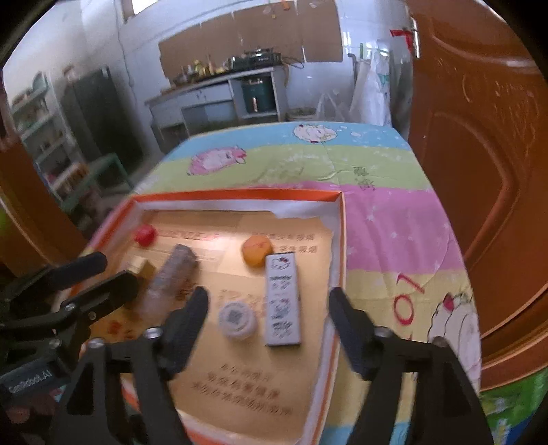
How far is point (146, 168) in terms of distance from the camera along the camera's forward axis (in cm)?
212.7

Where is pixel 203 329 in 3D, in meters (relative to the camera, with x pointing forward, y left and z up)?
(0.155, 0.055, -0.078)

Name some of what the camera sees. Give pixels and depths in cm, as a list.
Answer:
- white cartoon-cat box (283, 300): 15.1 cm
- white round lid (237, 320): 14.4 cm

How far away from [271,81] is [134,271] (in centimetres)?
160.7

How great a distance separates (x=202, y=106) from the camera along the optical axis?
1647 mm

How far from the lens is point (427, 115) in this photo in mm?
514

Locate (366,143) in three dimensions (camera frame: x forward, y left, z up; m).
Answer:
(0.333, -0.175, 0.167)

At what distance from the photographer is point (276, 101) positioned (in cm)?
129.7

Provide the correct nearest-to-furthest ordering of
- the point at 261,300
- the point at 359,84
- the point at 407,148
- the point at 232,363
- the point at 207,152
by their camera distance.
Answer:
1. the point at 232,363
2. the point at 261,300
3. the point at 407,148
4. the point at 207,152
5. the point at 359,84

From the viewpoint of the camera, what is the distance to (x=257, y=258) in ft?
0.604

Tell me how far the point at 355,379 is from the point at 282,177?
25.5 cm

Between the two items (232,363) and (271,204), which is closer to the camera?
(232,363)

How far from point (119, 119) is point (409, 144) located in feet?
9.477

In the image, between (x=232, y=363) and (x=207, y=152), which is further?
(x=207, y=152)

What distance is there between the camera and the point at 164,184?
1.135 feet

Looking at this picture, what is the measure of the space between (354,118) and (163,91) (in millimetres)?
1673

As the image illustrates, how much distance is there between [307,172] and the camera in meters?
0.287

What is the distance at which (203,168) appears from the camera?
0.356 m
